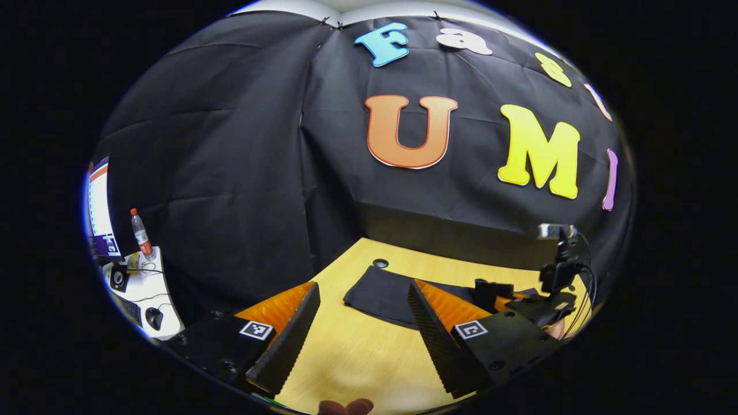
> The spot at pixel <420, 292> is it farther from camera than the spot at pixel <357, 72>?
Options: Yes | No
No
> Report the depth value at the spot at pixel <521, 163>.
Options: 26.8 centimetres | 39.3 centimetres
39.3 centimetres
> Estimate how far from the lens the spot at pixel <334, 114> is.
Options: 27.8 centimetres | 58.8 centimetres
58.8 centimetres
